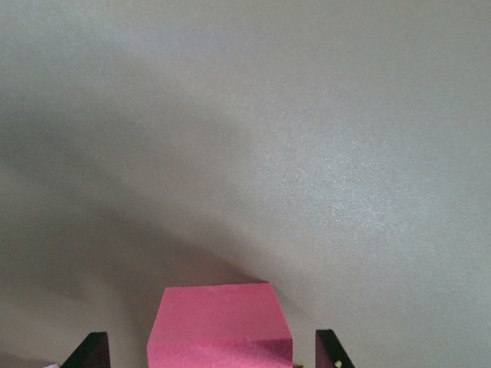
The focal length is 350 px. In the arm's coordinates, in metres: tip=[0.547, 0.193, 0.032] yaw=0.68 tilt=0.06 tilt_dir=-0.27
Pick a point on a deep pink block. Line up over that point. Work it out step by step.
Deep pink block: pixel (220, 343)
Where the gripper would land: (213, 335)
Error right in the image ≈ 0.004 m
Error up in the image ≈ 0.010 m (measured parallel to the ground, though from here the point appears below the landing spot)
Image right, in the arm's axes = (cos(yaw), sin(yaw)) = (cos(0.68), sin(0.68)) = (0.778, 0.629)
Image up, in the arm's axes = (-sin(yaw), cos(yaw)) = (-0.629, 0.778)
Move = error right × image right + error up × image up = 0.004 × (0.778, 0.629) + 0.010 × (-0.629, 0.778) = (-0.003, 0.010) m
Goal = tip + move = (0.547, 0.193) + (-0.003, 0.010) = (0.544, 0.203) m
Distance to move = √((-0.003)² + 0.010²) = 0.010 m
Already lined up (within 0.02 m)? 0.010 < 0.02, so yes
